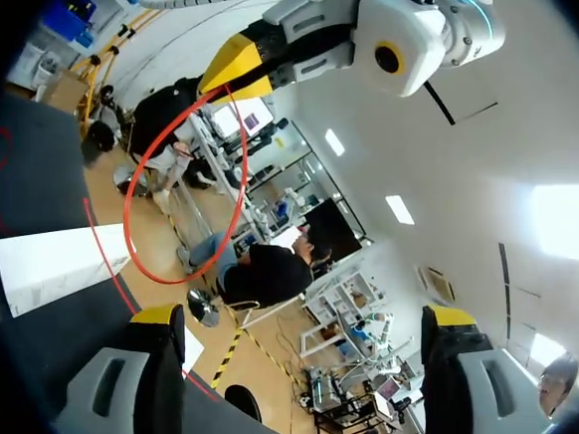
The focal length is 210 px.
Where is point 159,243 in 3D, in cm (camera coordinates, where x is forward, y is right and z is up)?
(154.9, -112.2, -22.3)

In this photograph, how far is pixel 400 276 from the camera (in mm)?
4394

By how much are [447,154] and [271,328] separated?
283.4 centimetres

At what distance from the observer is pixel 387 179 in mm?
3182

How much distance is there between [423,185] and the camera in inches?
89.78

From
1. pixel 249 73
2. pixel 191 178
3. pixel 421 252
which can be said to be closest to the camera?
pixel 249 73

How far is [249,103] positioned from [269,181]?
371.0 cm

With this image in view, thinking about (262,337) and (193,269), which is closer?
(193,269)

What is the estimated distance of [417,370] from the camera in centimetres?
350.1

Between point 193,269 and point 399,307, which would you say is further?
point 399,307

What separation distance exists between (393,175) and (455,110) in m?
1.83

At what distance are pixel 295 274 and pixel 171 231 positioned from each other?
1.32m

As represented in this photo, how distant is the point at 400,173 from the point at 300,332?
299.9cm

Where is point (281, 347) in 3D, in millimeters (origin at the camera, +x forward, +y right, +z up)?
(2259, -131, -1633)

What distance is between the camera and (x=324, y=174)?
569.0 cm

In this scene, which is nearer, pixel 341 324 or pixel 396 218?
pixel 341 324

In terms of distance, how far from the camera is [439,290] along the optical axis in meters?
3.19

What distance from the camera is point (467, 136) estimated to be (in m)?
1.17

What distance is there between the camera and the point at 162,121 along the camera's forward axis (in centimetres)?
106.9

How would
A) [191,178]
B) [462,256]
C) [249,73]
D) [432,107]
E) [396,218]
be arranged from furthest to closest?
[396,218] > [191,178] > [462,256] > [432,107] > [249,73]

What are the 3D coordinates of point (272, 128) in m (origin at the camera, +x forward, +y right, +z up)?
(3.084, -0.287, 1.377)

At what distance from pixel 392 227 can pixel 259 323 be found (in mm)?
3371

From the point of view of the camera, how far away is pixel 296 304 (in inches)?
159.30
